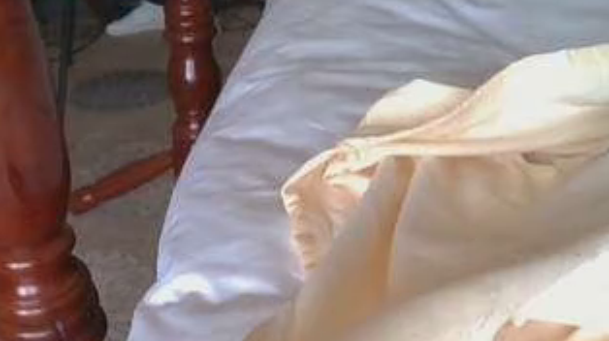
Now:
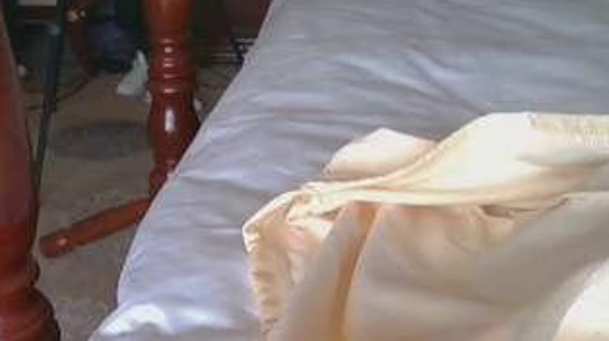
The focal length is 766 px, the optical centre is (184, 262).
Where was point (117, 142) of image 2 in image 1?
[136, 92]
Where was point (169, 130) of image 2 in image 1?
[190, 80]
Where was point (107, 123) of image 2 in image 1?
[125, 73]
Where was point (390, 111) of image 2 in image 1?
[422, 55]
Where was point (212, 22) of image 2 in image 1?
out of view
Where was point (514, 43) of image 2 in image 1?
out of view
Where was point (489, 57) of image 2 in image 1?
out of view
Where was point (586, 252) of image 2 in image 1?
out of view
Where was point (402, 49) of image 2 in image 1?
out of view
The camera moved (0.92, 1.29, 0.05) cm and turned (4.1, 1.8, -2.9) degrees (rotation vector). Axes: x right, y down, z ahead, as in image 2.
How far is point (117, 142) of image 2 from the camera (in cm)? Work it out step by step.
In image 1: (136, 92)
Lens distortion: small
Corrected for the turn = (136, 92) rotated by (-4.1, -1.8, 2.9) degrees = (120, 146)
Disparity in y = 146 - 142 = 4 px, too small to triangulate
Depth: about 244.5 cm
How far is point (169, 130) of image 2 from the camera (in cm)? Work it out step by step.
In image 1: (190, 80)
Lens distortion: small
Corrected for the turn = (190, 80) rotated by (-4.1, -1.8, 2.9) degrees = (174, 137)
Disparity in y = 137 - 130 = 7 px, too small to triangulate
Depth: about 149.0 cm
